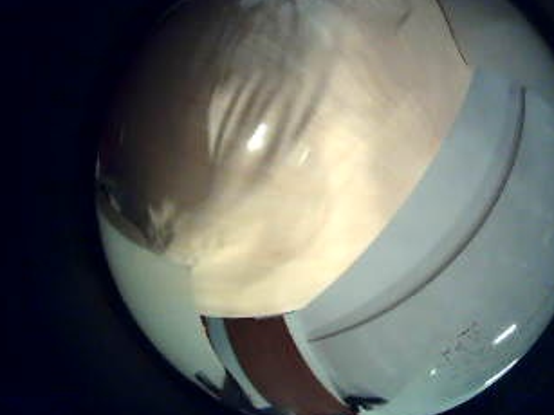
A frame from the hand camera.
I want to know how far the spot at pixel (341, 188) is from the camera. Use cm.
8cm
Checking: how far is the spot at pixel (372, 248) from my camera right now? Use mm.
545mm
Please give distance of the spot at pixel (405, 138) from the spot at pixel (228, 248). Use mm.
157mm
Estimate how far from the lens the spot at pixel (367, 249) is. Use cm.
57cm
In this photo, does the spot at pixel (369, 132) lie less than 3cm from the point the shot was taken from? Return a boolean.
false
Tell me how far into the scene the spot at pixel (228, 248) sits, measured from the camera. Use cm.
10cm
